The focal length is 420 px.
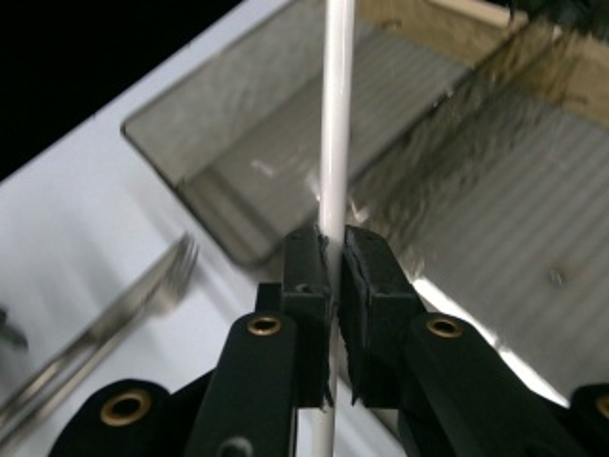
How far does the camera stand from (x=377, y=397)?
0.252 ft

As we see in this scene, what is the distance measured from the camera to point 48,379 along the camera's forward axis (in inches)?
10.79

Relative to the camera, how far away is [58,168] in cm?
38.6

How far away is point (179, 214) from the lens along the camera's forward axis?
0.325m

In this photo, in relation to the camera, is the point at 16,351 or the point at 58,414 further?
the point at 16,351

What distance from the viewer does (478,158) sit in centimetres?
27.4

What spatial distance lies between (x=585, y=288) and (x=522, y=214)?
0.181 feet

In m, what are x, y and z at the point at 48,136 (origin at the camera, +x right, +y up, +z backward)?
(-0.336, 0.121, -0.528)

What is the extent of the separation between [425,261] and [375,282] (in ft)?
0.637

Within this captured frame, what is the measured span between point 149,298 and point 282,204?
4.61 inches

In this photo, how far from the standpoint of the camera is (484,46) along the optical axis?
32.2cm

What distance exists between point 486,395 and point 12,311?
365mm

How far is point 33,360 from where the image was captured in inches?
11.32

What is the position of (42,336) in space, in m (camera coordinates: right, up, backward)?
(-0.194, -0.080, -0.297)

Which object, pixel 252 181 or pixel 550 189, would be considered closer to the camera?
pixel 550 189

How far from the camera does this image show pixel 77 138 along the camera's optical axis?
401 millimetres

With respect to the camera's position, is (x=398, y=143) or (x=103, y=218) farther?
(x=103, y=218)
